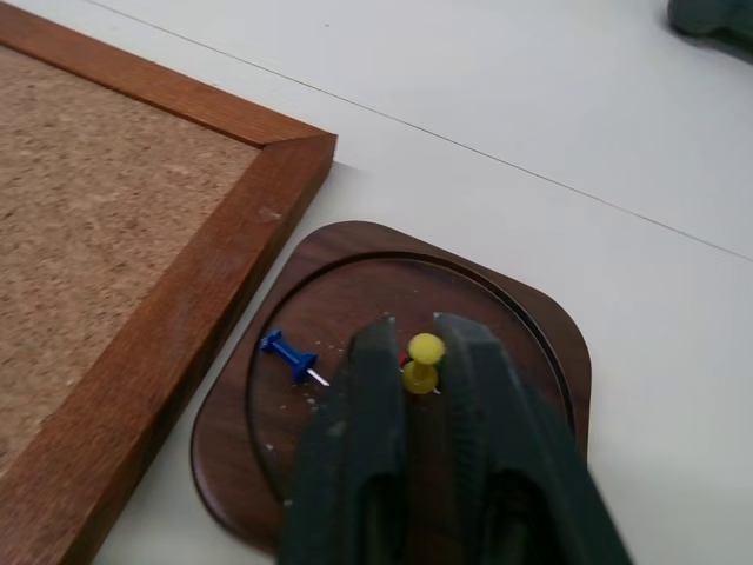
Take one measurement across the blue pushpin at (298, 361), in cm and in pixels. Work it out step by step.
Actual span ≈ 1.7 cm
Opposite edges: (270, 333), (319, 382)
Apparent span = √((319 - 270)² + (382 - 333)²) = 69 px
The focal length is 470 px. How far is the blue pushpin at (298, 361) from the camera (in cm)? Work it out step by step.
Distance = focal length × actual span / apparent span = 470 × 1.7 / 69 = 11.6 cm
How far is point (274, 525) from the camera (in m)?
0.093
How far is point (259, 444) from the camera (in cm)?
10.0
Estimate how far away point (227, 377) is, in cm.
10.6
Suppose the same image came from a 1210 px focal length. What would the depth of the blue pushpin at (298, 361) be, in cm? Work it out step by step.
Distance = focal length × actual span / apparent span = 1210 × 1.7 / 69 = 29.8 cm
